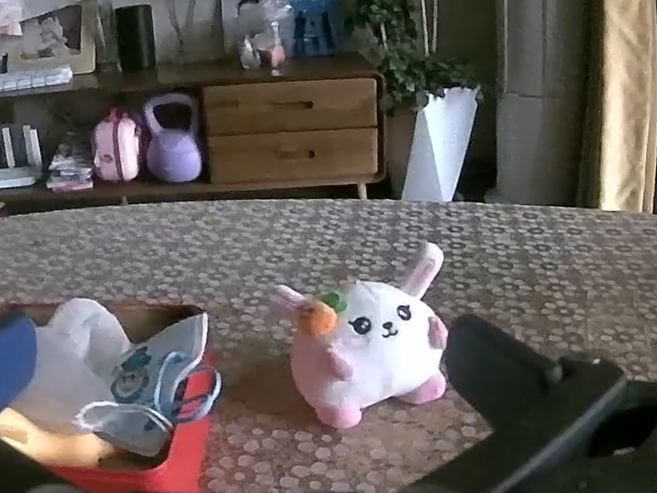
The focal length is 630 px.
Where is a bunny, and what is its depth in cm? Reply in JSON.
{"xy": [368, 342], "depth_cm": 38.9}
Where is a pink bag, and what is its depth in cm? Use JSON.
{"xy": [119, 131], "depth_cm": 183.7}
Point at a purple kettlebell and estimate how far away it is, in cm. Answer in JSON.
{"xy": [175, 150], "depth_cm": 182.4}
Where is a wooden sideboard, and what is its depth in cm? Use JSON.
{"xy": [293, 127], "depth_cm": 179.2}
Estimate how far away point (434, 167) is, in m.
1.830
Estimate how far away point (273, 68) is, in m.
1.853
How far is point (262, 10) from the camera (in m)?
1.837
